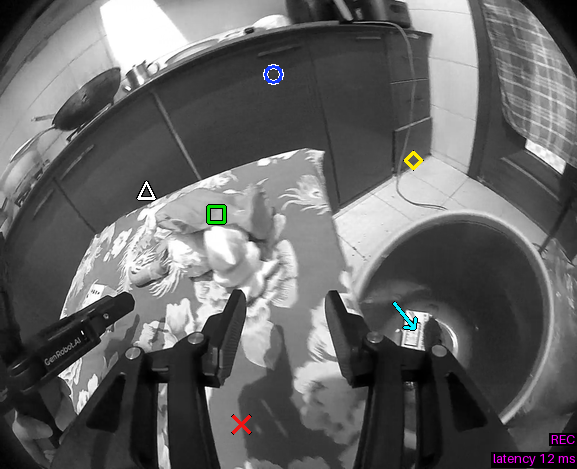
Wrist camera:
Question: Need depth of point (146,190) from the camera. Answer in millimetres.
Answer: 539 mm

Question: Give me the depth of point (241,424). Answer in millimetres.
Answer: 118 mm

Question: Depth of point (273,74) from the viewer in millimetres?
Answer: 514 mm

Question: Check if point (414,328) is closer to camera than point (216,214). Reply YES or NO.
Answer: NO

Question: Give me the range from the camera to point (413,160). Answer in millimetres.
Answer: 1049 mm

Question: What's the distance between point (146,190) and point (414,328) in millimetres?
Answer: 740 mm

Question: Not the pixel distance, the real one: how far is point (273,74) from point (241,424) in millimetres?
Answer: 731 mm

